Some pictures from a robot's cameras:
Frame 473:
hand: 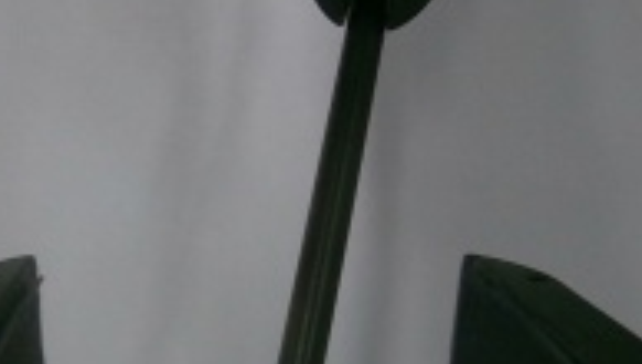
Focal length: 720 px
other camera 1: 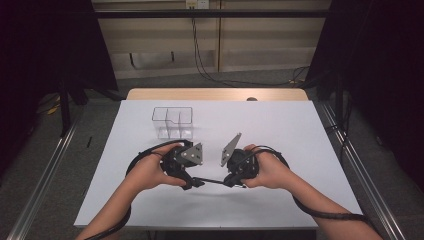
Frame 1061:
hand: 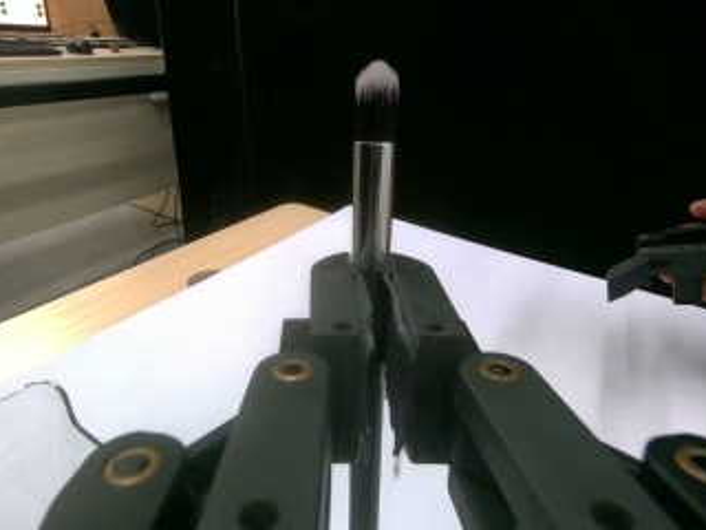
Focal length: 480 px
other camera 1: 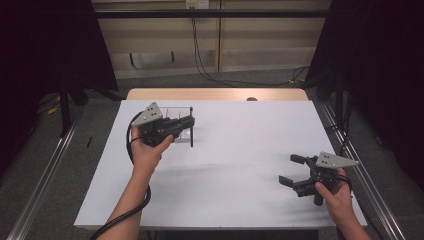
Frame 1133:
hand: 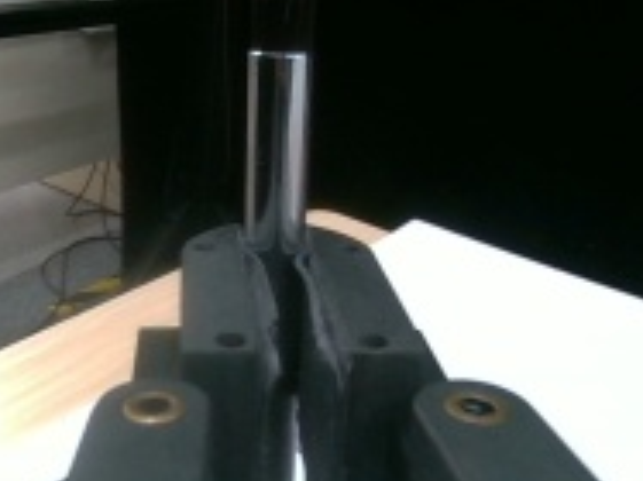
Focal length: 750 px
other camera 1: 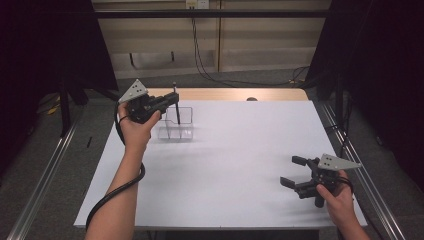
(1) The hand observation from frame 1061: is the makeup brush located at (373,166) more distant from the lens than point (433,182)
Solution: no
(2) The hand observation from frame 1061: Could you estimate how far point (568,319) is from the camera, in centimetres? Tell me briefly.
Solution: 47.2 cm, roughly.
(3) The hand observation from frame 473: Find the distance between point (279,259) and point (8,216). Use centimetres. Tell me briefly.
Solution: Looks like 7.6 cm.
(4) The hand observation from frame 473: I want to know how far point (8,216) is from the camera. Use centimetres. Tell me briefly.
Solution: 18.9 cm.
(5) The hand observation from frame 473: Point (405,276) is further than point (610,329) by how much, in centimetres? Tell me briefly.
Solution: Around 10.8 cm, I think.
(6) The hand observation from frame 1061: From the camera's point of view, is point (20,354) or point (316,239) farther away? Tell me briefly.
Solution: Point (316,239) sits farther back.
